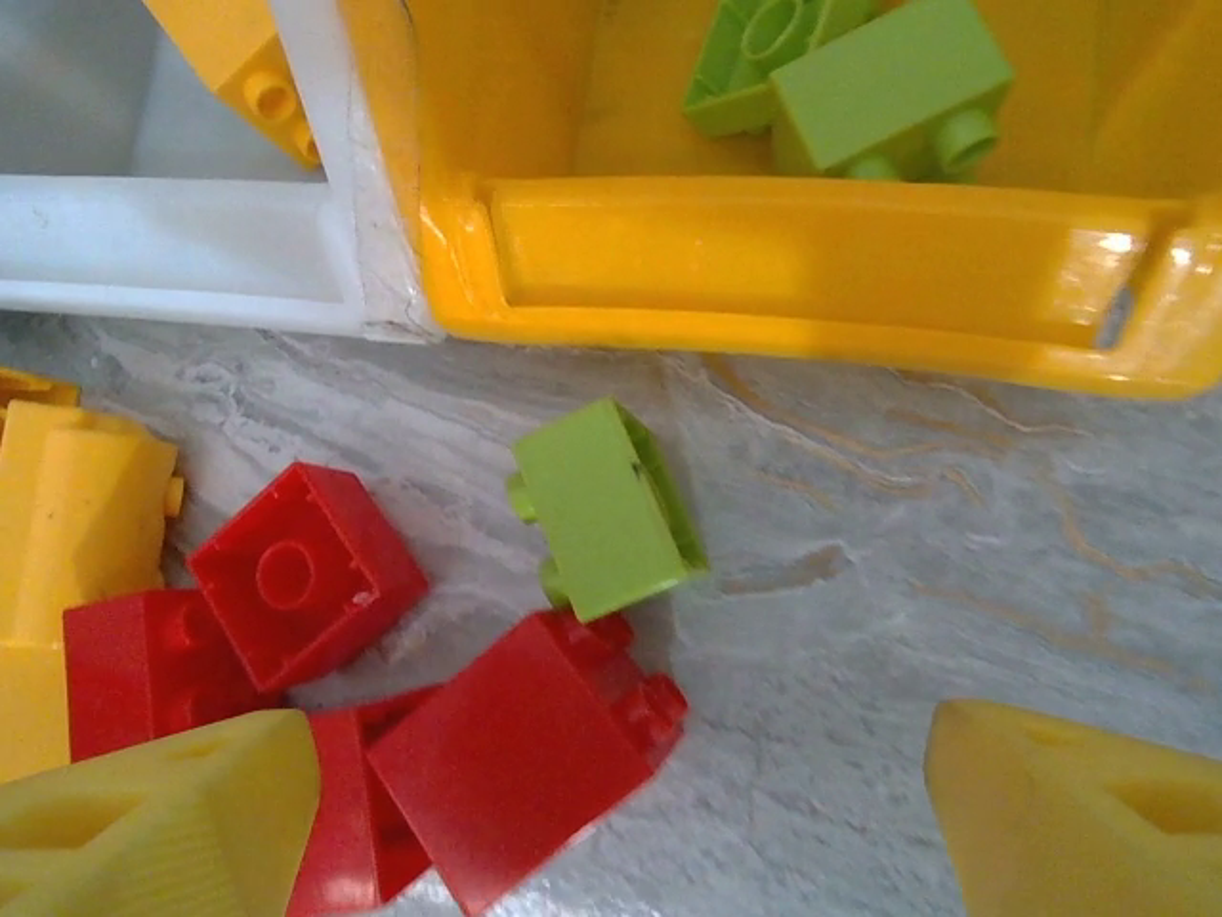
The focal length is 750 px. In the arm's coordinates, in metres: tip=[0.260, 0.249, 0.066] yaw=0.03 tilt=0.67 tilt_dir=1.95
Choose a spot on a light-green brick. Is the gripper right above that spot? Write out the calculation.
Light-green brick: at (608, 509)
Going straight down, the gripper lands at: (669, 709)
Offset right in the picture ≈ -0.006 m
Offset up in the picture ≈ 0.031 m
Picture right, in the arm's axes = (cos(yaw), sin(yaw)) = (cos(0.03), sin(0.03)) = (1.000, 0.030)
Picture up, in the arm's axes = (-sin(yaw), cos(yaw)) = (-0.030, 1.000)
Move = offset right · picture right + offset up · picture up = -0.006 · (1.000, 0.030) + 0.031 · (-0.030, 1.000) = (-0.007, 0.031) m
New position = tip + move = (0.260, 0.249) + (-0.007, 0.031) = (0.253, 0.280) m
Distance to move = √((-0.007)² + 0.031²) = 0.032 m
Lined up (within 0.02 m)? 0.032 ≥ 0.02, so no
